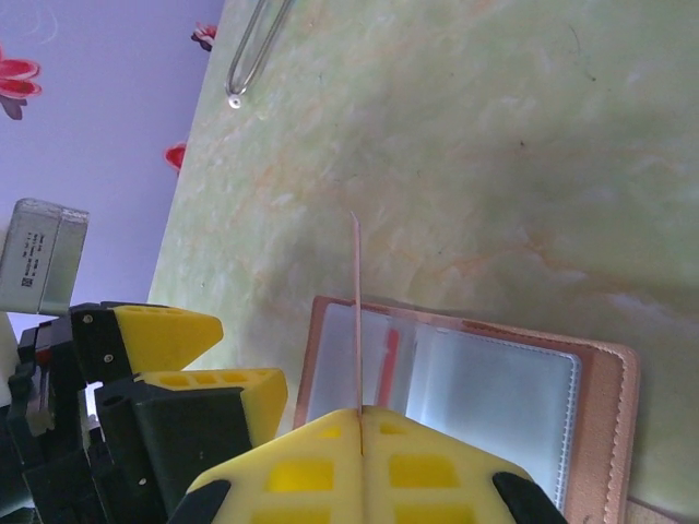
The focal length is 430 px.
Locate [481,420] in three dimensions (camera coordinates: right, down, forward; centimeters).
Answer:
(4.5, 5.5, 14.8)

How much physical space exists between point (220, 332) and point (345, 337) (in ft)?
0.331

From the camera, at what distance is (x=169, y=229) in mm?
530

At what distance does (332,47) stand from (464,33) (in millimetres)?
123

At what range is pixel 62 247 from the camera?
0.531ft

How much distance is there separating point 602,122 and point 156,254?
61.0 cm

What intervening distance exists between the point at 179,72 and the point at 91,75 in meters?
0.111

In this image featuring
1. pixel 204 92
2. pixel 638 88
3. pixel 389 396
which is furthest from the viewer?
pixel 204 92

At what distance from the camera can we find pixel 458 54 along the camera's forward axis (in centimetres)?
19.8

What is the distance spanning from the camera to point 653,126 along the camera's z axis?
0.128 meters

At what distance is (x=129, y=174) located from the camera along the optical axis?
0.581 meters

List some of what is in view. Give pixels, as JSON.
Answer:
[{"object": "red card", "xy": [357, 296]}]

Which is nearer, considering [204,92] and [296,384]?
[296,384]

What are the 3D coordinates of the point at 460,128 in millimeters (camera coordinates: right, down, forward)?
(48, -60, 188)

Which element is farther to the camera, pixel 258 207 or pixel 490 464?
pixel 258 207

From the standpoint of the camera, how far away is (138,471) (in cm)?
14.2

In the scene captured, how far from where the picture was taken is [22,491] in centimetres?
14.8

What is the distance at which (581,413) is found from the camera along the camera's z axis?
0.126 meters
